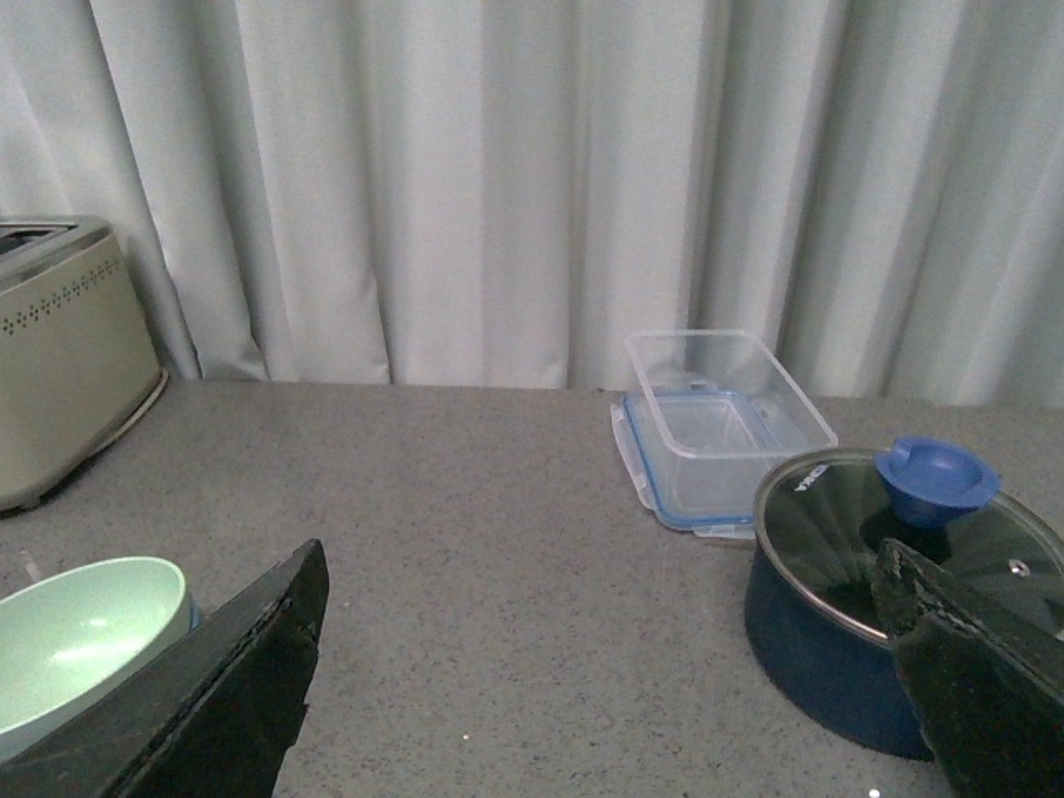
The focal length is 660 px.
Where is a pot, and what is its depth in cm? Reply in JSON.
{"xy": [988, 532], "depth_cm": 36.3}
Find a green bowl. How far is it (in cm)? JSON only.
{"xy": [83, 627], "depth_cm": 38.8}
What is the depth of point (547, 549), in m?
0.488
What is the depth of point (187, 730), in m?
0.067
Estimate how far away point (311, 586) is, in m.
0.094
